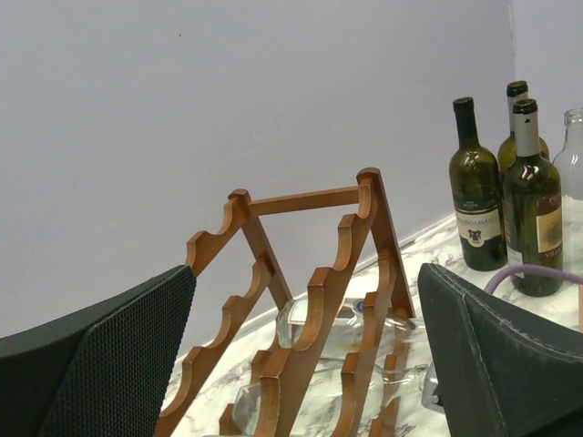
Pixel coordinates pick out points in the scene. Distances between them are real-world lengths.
Operator: How long would a straight line from the spot at pixel x=324, y=325 to the spot at pixel x=517, y=247 be? Tell me briefly.
Robot: I'd say 37 cm.
Operator: How long would a straight line from the spot at pixel x=314, y=133 to the spot at pixel x=305, y=190 be? Tell me briefly.
Robot: I'd say 10 cm.
Operator: How long would a straight line from the spot at pixel x=339, y=290 to the spot at pixel x=577, y=256 be? Tell me briefly.
Robot: I'd say 41 cm.
Operator: Find the depth of the spot at pixel x=577, y=256. Tell me briefly.
Robot: Around 54 cm.
Operator: Are the camera and the spot at pixel x=339, y=290 separated by more than 20 cm? Return a boolean.
Robot: True
Operator: Depth estimate for the spot at pixel x=305, y=190, please. Tell me briefly.
Robot: I'd estimate 72 cm.
